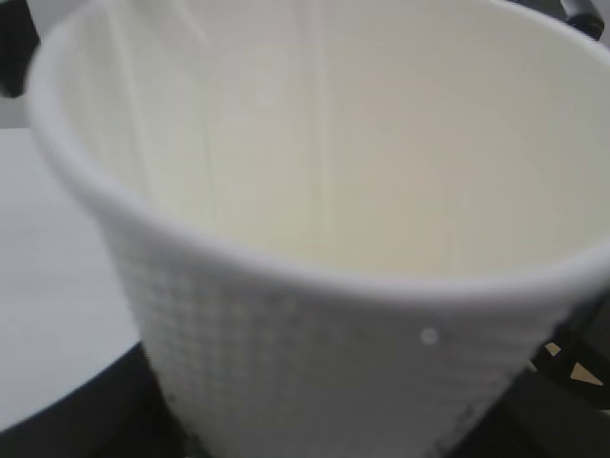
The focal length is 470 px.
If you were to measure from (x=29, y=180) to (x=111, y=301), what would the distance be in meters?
0.227

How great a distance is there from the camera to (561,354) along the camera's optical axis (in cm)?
36.1

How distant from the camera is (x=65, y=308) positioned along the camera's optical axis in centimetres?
37.5

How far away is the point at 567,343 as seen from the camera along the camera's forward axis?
35.8cm

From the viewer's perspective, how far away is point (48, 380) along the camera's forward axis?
1.060 ft

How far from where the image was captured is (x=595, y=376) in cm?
35.1

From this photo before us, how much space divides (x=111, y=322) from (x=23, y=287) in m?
0.089

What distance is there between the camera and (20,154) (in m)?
0.566

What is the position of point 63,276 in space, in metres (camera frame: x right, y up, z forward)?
(-0.207, -0.053, 0.404)

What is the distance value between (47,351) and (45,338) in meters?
0.013

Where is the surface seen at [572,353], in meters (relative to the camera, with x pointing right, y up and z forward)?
(0.202, -0.106, 0.358)

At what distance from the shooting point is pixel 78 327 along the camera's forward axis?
1.184 ft

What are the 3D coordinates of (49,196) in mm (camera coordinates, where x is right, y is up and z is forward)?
(-270, 19, 500)

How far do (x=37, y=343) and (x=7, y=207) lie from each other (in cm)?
19.5

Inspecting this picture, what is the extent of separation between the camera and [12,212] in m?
0.472

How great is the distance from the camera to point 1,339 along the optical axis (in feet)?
1.141
